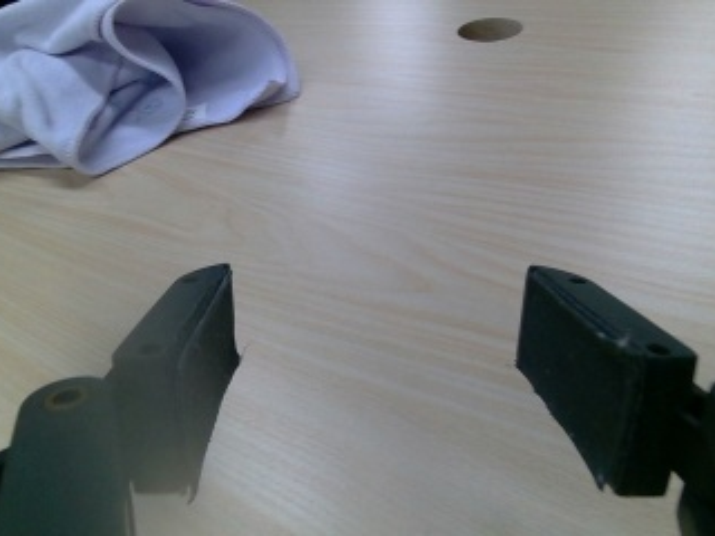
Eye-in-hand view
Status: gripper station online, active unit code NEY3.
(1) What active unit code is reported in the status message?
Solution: NEY3
(2) Report the point-to-point distance between the point at (x=494, y=420) and the cloth @ (x=72, y=92).
Solution: 32.0 cm or so.
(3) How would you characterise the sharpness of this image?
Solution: Somewhat soft and slightly blurry.
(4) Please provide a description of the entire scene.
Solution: Two dark gripper fingers extend into the view from the lower left and lower right, above a light wood-grain surface. A crumpled pale lavender cloth lies in the upper left corner. A round hole is visible in the surface toward the upper right.
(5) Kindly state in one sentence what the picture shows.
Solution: The picture shows an open dark gripper over a light wood-grain surface with a crumpled pale cloth and a round hole in the surface.
